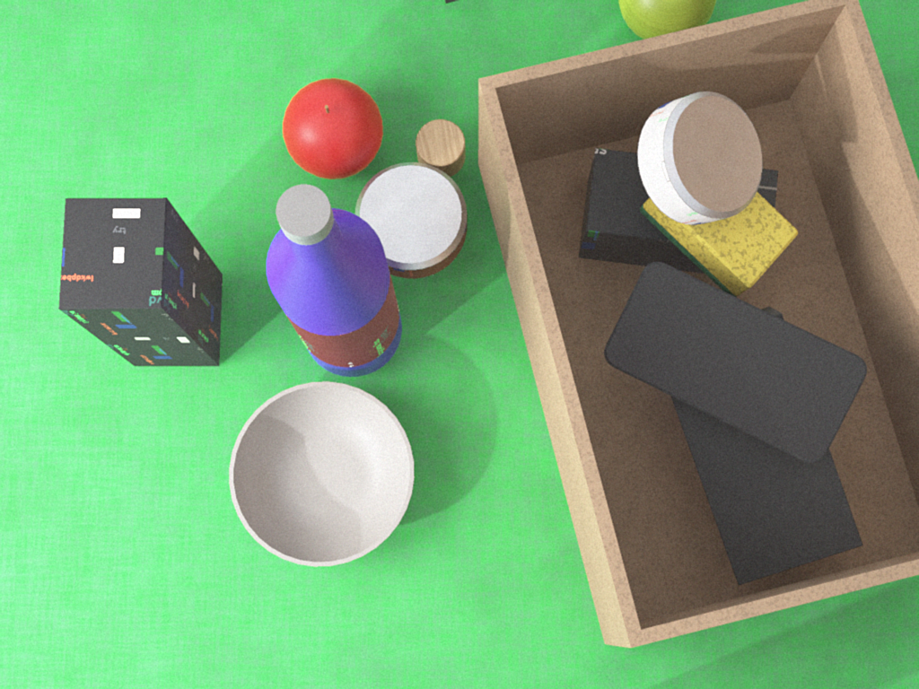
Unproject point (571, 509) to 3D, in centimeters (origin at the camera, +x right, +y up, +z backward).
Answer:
(8.2, -12.1, -99.0)

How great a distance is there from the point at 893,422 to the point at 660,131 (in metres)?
0.31

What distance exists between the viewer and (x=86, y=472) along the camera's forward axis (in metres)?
1.02

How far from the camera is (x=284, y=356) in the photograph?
3.387 ft

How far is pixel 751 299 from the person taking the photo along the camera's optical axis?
40.70 inches

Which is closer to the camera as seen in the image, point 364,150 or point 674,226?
point 674,226

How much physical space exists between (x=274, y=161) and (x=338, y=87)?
0.09 m

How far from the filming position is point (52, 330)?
1.04 metres

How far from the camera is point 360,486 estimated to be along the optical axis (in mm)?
1007

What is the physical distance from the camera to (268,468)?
3.300 ft

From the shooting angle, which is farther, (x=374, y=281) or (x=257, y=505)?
(x=257, y=505)

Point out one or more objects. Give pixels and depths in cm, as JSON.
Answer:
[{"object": "box", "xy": [140, 282], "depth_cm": 84.6}, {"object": "can", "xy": [700, 158], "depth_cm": 88.0}]

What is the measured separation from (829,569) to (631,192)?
31.3 centimetres

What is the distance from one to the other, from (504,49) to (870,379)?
38.5 centimetres

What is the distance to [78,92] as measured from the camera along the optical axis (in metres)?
1.08

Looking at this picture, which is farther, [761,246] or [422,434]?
[422,434]

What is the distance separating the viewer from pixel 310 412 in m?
1.01

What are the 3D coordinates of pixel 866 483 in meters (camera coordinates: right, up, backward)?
(0.303, -0.103, -1.004)
